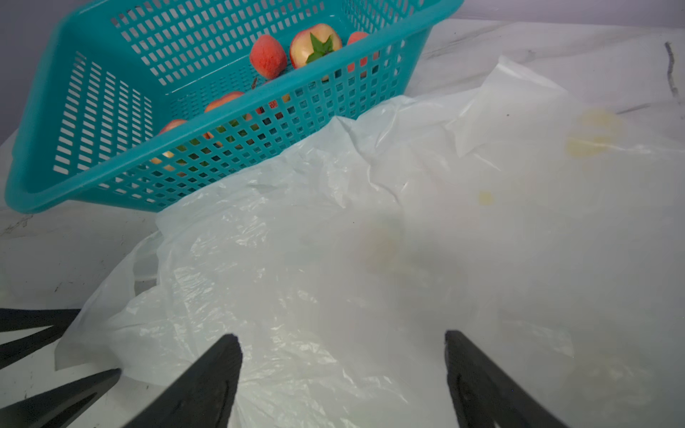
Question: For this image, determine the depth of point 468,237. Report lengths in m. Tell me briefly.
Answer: The distance between the lens and point 468,237 is 0.202 meters.

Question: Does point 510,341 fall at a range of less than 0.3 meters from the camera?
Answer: Yep

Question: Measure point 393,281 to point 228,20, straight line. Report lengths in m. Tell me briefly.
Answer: The Euclidean distance from point 393,281 to point 228,20 measures 0.354 meters.

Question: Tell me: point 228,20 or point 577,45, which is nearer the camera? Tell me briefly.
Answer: Of point 228,20 and point 577,45, the shallower in depth is point 577,45.

